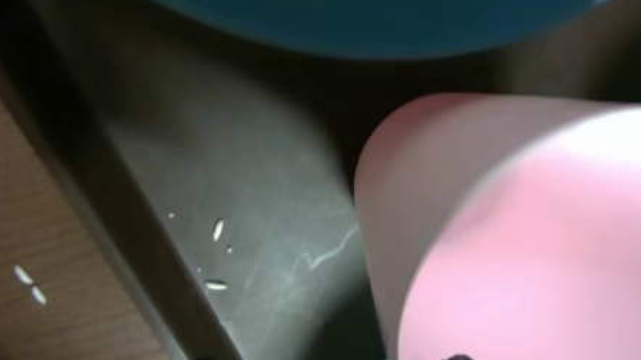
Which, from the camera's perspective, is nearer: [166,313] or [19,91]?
[19,91]

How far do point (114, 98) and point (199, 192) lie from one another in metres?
0.04

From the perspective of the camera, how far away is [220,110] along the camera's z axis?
145 millimetres

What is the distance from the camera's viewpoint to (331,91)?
0.15m

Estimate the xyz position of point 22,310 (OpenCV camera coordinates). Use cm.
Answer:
(-9.7, 4.3, 15.3)

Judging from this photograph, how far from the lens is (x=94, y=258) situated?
0.500ft

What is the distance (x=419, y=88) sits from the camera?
0.15 meters

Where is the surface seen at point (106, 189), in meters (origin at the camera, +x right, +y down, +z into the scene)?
(-0.065, 0.003, 0.146)

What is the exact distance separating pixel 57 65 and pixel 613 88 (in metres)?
0.18

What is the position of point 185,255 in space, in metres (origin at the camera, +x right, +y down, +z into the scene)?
(-0.044, 0.025, 0.155)

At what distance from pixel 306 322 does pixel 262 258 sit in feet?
0.10

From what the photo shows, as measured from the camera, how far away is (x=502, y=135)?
0.264ft

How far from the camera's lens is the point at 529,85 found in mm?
160

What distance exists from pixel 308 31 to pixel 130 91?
0.213 feet

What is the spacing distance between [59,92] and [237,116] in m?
0.05

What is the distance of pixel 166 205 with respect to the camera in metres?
0.15

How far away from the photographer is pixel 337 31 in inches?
4.08

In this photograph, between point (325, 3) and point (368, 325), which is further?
point (368, 325)

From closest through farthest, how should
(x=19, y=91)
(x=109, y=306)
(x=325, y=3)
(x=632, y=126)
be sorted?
(x=632, y=126)
(x=325, y=3)
(x=19, y=91)
(x=109, y=306)

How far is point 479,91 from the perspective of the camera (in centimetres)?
15.7

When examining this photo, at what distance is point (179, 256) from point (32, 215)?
0.04m

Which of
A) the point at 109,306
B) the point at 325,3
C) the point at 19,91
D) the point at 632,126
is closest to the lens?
the point at 632,126

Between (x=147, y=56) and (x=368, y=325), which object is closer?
(x=147, y=56)
